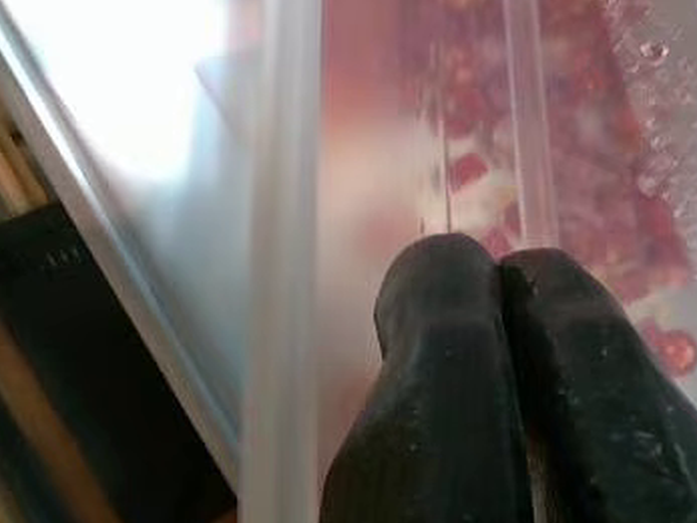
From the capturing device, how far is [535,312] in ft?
0.25

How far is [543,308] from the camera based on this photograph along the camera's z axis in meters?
0.08

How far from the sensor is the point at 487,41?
0.540 ft

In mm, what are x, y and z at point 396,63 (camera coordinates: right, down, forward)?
(9, -37, 149)

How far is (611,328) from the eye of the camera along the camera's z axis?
0.235 ft

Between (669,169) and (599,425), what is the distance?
0.413ft

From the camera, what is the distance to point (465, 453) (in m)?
0.06

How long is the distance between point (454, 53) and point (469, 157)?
2.3 cm

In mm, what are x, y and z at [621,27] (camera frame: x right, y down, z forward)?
(62, -53, 177)

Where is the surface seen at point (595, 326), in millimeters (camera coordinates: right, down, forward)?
(22, 6, 72)

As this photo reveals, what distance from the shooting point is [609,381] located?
0.213ft

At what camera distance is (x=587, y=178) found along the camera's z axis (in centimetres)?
16.6

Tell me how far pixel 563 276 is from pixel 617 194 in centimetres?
9.2

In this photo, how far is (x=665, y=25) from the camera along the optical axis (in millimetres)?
180

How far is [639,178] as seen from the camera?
0.17 meters
